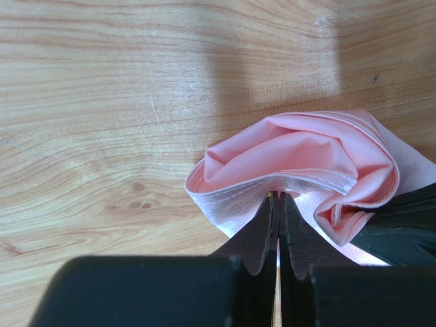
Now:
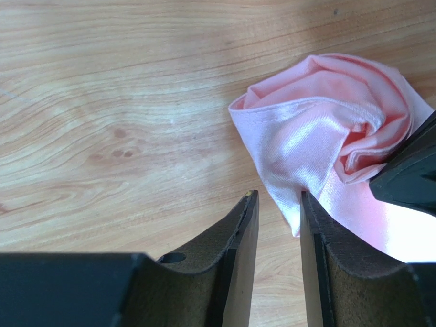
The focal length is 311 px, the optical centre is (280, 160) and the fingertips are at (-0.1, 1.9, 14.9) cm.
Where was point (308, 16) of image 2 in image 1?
[346, 81]
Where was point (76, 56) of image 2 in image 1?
[92, 112]
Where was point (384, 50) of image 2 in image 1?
[419, 117]
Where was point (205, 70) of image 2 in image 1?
[231, 130]
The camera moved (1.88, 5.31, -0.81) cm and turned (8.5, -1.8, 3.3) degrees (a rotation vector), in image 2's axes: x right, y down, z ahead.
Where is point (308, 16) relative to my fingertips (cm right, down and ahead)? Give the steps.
Same point in image 1: (346, 81)
Lens distortion: small
With the camera's turn undone = (346, 81) rotated by (-8.5, 1.8, -3.3) degrees = (351, 124)
Parallax in y = 124 − 16 = 108 px
Pixels from centre = 124 − 160 = -36 px
Depth = (focal length × move down − pixels from centre × move ahead) ÷ parallax = (311 × 5.31 − (-36) × (-0.81)) ÷ 108 = (1651.41 − 29.16) ÷ 108 = 1622.25 ÷ 108 = 15.0 cm
Right of the camera = (x − centre x) × depth ÷ focal length = (308 − 280) × 15.0 ÷ 311 = 1.4 cm
Down from the camera = (y − centre y) × depth ÷ focal length = (16 − 160) × 15.0 ÷ 311 = -6.9 cm
From the fingertips = (right, down, depth) − fingertips = (1.4, -6.9, 15.0) − (-0.1, 1.9, 14.9) = (1.5, -8.8, 0.1) cm
Would closing now pinch that exact spot? no
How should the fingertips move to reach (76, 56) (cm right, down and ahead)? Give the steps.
Same point in image 1: (92, 112)
Lens distortion: small
With the camera's turn undone = (92, 112) rotated by (-8.5, 1.8, -3.3) degrees = (106, 169)
Parallax in y = 169 − 56 = 113 px
Pixels from centre = 169 − 160 = 9 px
Depth = (focal length × move down − pixels from centre × move ahead) ÷ parallax = (311 × 5.31 − 9 × (-0.81)) ÷ 113 = (1651.41 − (-7.29)) ÷ 113 = 1658.7 ÷ 113 = 14.7 cm
Right of the camera ≈ -9.8 cm
Down from the camera ≈ -5.0 cm
From the fingertips = (right, down, depth) − fingertips = (-9.8, -5.0, 14.7) − (-0.1, 1.9, 14.9) = (-9.7, -6.9, -0.2) cm
Would closing now pinch that exact spot? no
